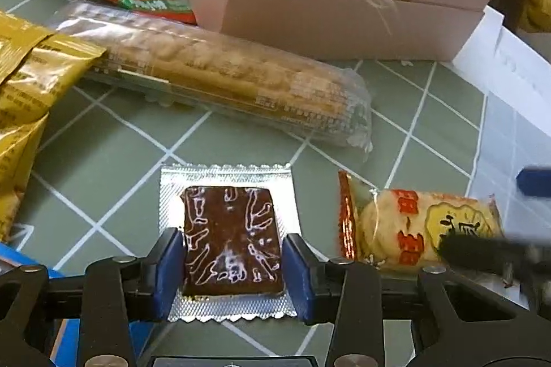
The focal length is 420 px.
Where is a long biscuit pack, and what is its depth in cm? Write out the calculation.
Position in the image: (218, 66)
Endpoints: (205, 109), (225, 35)
Apparent size = √((225 - 205)² + (109 - 35)²) = 77 px
True size ≈ 3.8 cm
Distance = focal length × true size / apparent size = 420 × 3.8 / 77 = 20.7 cm
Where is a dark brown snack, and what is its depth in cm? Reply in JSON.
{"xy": [229, 242], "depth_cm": 15.6}
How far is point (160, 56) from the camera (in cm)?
19.6
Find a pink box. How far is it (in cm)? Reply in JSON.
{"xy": [343, 15], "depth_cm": 22.4}
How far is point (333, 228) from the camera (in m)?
0.187
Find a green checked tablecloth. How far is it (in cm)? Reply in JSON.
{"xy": [116, 157], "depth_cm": 18.7}
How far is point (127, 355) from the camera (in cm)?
6.4
